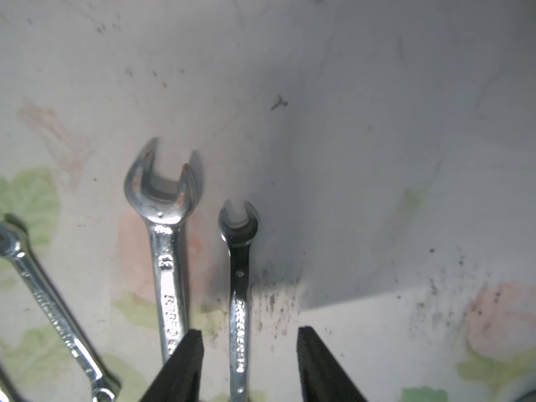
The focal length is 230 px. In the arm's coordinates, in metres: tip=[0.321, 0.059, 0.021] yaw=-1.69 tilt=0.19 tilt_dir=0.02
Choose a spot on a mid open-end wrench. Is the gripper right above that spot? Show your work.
Mid open-end wrench: at (7, 239)
Where the gripper would land: (244, 314)
Error right in the picture ≈ -0.100 m
Error up in the picture ≈ 0.035 m
Picture right, in the arm's axes = (cos(yaw), sin(yaw)) = (cos(-1.69), sin(-1.69)) = (-0.119, -0.993)
Picture up, in the arm's axes = (-sin(yaw), cos(yaw)) = (0.993, -0.119)
Move = error right · picture right + error up · picture up = -0.100 · (-0.119, -0.993) + 0.035 · (0.993, -0.119) = (0.047, 0.095) m
New position = tip + move = (0.321, 0.059) + (0.047, 0.095) = (0.368, 0.154) m
Distance to move = √(0.047² + 0.095²) = 0.106 m
Lined up (within 0.02 m)? 0.106 ≥ 0.02, so no
